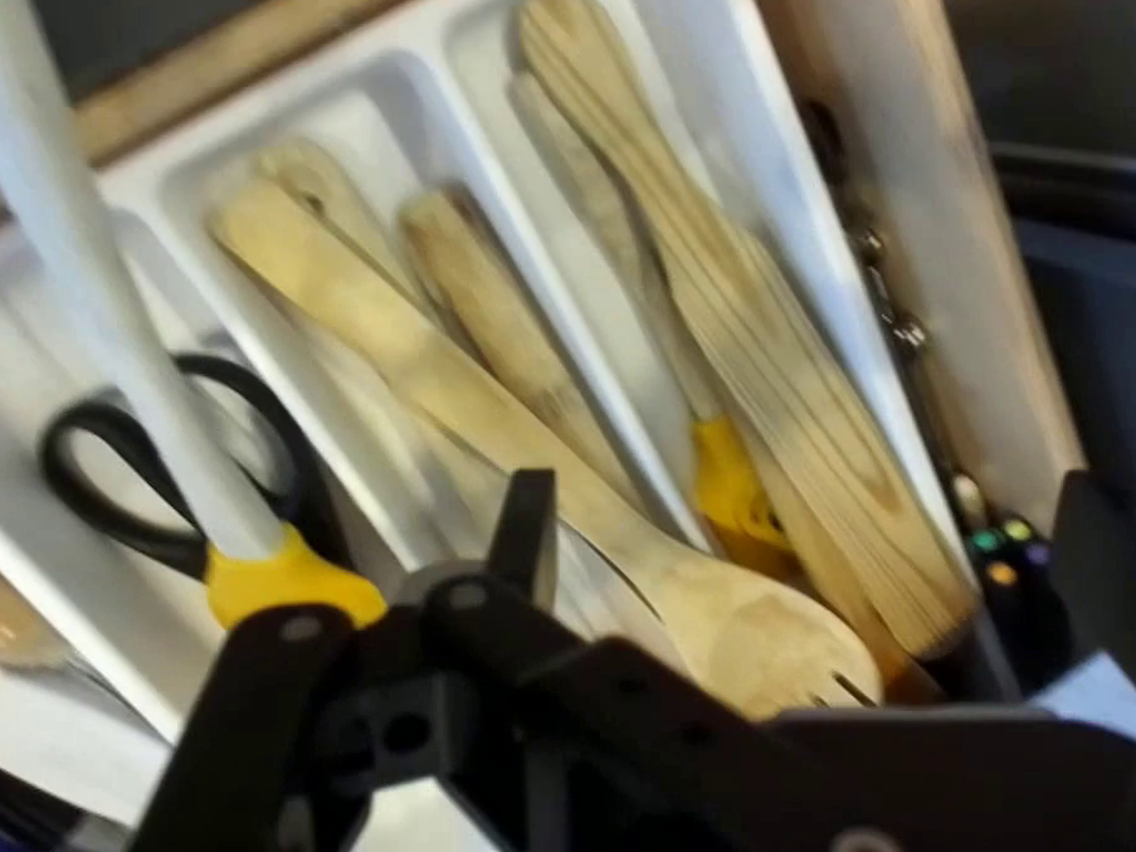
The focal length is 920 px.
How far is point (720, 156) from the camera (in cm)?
33.4
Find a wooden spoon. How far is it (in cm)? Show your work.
Position in the image: (879, 558)
Edges: (699, 345), (791, 291)
Apparent size = √((791 - 699)² + (345 - 291)²) = 107 px
True size ≈ 4.1 cm
Distance from the camera = focal length · true size / apparent size = 920 · 4.1 / 107 = 35.3 cm
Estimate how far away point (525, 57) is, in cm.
30.7
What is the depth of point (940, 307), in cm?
34.4
